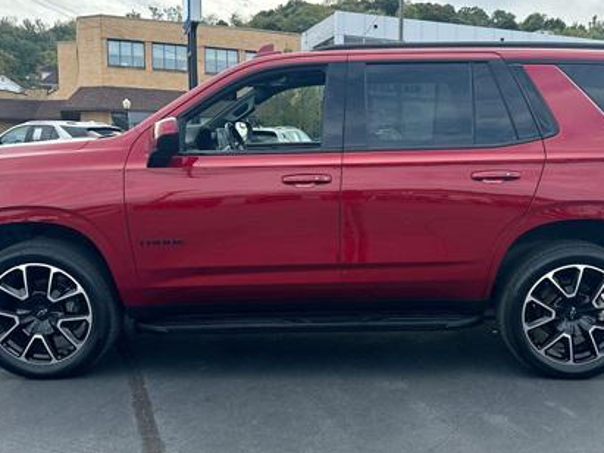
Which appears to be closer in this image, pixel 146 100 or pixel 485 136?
pixel 485 136

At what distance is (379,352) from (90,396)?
194 centimetres

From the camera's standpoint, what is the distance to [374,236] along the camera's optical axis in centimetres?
401

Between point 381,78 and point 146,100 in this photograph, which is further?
point 146,100

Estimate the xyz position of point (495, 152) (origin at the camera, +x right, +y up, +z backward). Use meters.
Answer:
(1.18, 0.45, -4.00)

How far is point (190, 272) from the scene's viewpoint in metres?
4.12

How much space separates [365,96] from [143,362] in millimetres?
2327

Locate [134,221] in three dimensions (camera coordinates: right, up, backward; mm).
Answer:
(-995, 27, -4063)

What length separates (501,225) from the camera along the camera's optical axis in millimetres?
3988

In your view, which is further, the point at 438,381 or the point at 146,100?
the point at 146,100

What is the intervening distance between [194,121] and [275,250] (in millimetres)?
971

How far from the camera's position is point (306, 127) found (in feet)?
14.0

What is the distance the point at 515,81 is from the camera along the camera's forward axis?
4.13m

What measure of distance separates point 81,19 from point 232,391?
44.1m

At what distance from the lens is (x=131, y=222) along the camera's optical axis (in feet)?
13.3

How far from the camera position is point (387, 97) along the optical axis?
4.14 m

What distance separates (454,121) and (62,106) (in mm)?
44563

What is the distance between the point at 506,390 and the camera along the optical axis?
155 inches

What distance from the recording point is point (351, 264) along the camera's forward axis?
405cm

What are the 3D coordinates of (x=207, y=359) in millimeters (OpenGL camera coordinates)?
(-647, -922, -4614)

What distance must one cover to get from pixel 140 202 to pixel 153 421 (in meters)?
1.28
